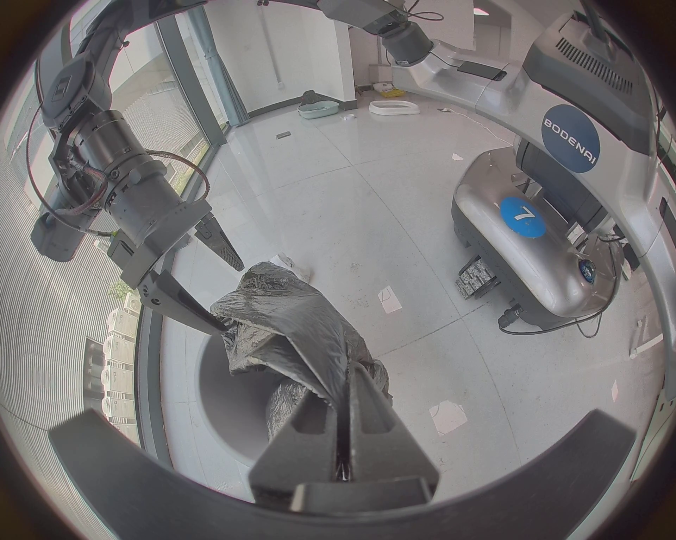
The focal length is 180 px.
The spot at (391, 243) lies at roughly 54 centimetres from the camera.
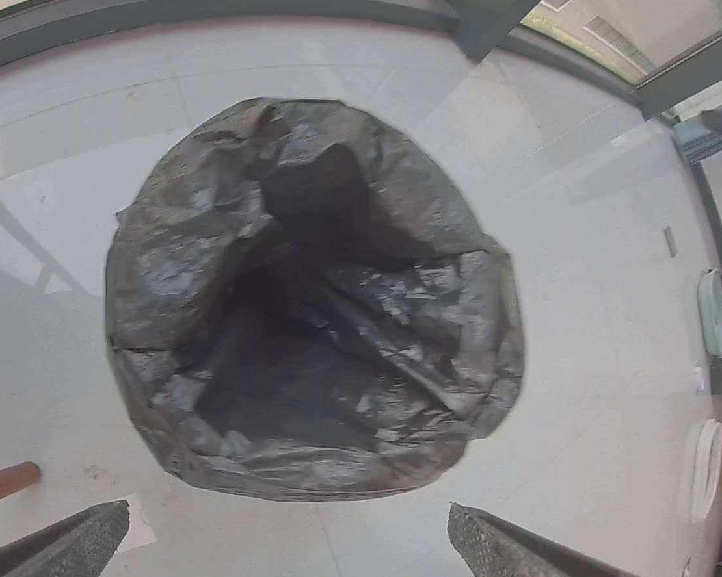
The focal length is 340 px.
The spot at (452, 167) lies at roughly 60 centimetres from the camera.
